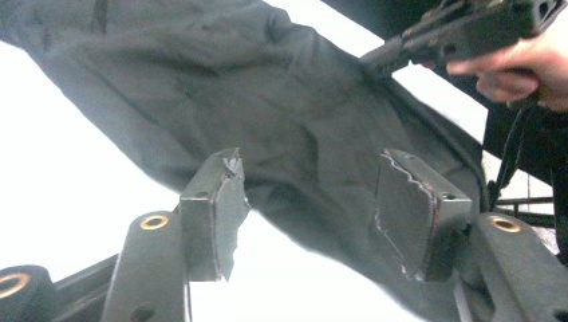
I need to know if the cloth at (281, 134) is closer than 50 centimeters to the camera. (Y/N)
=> Y
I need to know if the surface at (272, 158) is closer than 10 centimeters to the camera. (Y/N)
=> N
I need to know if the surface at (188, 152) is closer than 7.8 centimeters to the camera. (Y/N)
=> N
